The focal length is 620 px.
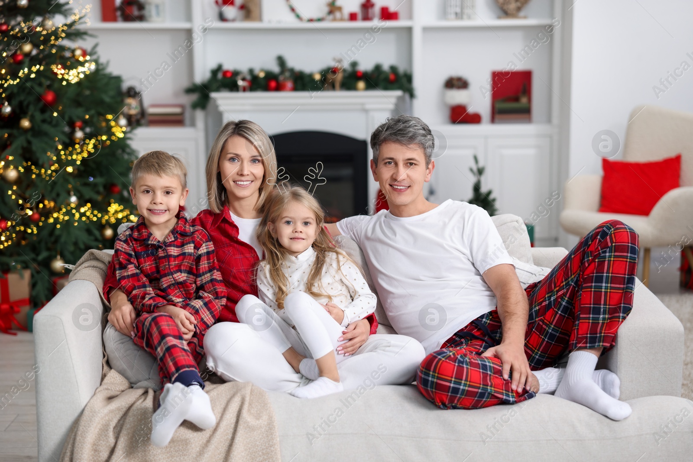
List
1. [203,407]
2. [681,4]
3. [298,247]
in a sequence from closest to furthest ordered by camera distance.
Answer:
[203,407]
[298,247]
[681,4]

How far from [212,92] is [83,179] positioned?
1419 mm

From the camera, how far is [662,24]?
409cm

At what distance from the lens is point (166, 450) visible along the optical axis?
4.49 feet

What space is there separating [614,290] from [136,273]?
124 cm

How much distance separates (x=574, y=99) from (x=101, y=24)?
324 cm

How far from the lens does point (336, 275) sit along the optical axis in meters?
1.73

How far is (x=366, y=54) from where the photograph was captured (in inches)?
177

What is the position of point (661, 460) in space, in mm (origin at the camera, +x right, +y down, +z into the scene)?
(711, 517, 1401)

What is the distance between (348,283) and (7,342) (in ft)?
6.74

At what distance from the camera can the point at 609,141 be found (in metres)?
4.22

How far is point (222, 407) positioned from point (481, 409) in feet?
1.96

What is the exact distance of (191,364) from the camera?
4.78 feet

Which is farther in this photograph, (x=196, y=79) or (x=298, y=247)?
(x=196, y=79)

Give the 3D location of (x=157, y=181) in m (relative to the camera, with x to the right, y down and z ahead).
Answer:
(-0.51, -0.14, 1.69)

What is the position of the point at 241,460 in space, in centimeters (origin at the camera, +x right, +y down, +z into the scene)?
(-23, 51, 137)

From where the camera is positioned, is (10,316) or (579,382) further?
(10,316)

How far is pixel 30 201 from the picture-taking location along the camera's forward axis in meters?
2.98

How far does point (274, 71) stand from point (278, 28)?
294 millimetres

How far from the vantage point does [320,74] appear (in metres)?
4.30

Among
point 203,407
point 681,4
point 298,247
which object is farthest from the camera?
point 681,4

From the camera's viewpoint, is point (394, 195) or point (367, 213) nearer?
point (394, 195)

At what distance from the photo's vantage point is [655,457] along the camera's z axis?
4.59 feet
